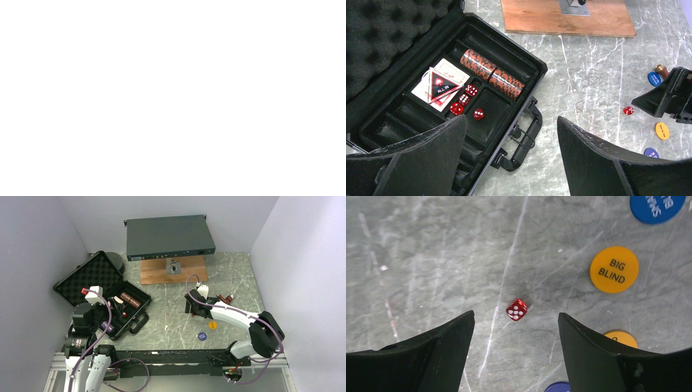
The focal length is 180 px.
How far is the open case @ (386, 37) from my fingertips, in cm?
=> Approximately 28 centimetres
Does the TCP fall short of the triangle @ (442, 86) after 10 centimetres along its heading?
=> Yes
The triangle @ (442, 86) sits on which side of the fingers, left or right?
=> Left
